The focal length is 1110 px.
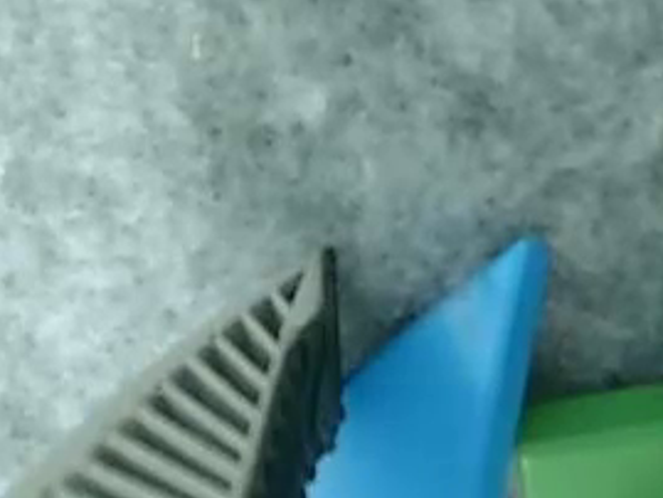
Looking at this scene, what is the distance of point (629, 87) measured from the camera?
0.106m

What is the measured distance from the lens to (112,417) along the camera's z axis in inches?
3.90

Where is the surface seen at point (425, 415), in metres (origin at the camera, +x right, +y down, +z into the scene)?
(0.010, 0.017, 0.117)

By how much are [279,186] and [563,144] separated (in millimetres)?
29

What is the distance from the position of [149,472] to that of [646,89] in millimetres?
58

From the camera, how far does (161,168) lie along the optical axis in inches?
4.50

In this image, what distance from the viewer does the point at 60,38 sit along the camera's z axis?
0.110 meters

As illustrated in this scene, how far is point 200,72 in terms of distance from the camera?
11.0 cm

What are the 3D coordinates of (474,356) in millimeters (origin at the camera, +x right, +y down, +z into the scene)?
(14, 11, 113)

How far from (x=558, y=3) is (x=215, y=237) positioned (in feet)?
0.138

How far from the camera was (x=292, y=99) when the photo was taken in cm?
11.0

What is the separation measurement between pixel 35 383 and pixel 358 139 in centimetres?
4.4

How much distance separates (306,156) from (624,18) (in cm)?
3.4

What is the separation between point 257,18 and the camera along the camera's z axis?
0.107 metres

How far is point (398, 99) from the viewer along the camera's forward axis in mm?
109

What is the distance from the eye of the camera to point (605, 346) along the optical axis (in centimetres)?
11.8

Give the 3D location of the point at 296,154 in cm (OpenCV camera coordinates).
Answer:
(-0.3, -1.0, 11.2)

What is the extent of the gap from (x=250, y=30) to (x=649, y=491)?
63mm
